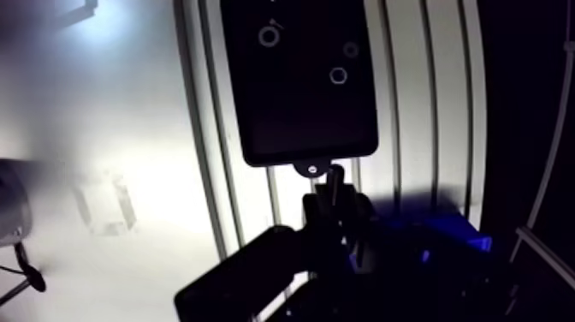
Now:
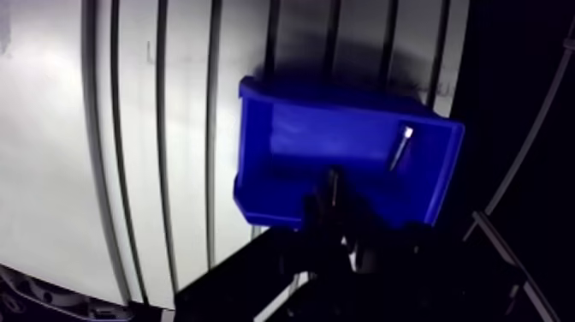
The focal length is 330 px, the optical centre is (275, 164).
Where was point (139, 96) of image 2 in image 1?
hidden
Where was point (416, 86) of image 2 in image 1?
[456, 205]
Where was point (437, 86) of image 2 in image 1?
[470, 200]
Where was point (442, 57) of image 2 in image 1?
[472, 180]
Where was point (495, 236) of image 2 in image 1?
[541, 247]
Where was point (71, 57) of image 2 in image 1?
[201, 230]
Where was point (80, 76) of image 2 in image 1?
[212, 243]
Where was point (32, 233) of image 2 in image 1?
out of view
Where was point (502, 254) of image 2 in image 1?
[550, 262]
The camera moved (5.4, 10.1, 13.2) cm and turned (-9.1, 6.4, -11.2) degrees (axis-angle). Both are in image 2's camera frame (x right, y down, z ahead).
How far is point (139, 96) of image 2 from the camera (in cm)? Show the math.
Match in image 1: hidden, so can't triangulate
Depth by eye: about 29.0 cm
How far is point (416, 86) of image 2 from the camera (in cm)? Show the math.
Match in image 1: (456, 205)
Lens distortion: too large to triangulate
Depth by eye: about 27.1 cm
